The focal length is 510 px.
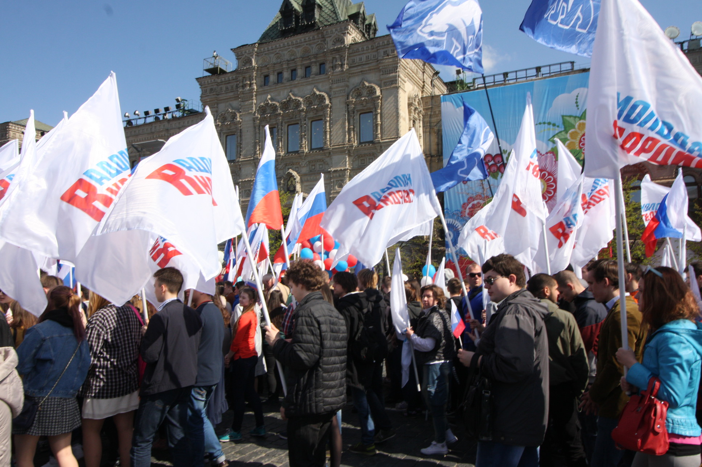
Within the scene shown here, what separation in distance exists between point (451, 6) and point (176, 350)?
505 centimetres

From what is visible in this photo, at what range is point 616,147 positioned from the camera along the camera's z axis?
3.18 m

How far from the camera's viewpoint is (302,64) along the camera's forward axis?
30109mm

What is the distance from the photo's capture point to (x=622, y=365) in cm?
343

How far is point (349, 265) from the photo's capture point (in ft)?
44.8

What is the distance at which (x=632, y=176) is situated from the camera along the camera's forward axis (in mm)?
24547

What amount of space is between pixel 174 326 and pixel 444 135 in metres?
25.0

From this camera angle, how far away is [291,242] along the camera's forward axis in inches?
486

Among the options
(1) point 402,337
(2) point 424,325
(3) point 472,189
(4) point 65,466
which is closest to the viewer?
(4) point 65,466

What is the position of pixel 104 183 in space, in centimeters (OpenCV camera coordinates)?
(-241, -49, 500)

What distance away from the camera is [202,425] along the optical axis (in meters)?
4.61

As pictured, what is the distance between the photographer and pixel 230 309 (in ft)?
25.0

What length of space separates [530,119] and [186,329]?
555 centimetres

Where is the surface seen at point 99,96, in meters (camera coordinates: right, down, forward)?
(-2.57, -1.40, 5.23)

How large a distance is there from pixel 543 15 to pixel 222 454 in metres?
5.91

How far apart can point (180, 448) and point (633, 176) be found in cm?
2542

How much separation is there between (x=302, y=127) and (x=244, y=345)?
82.8 ft

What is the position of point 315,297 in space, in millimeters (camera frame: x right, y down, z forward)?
(-284, 509, 4062)

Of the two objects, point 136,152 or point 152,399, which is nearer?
point 152,399

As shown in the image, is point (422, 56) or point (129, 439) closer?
point (129, 439)

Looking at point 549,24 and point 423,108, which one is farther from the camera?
point 423,108

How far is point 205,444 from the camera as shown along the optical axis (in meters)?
4.90

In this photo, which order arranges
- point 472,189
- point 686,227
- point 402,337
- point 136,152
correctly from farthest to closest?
1. point 136,152
2. point 472,189
3. point 686,227
4. point 402,337
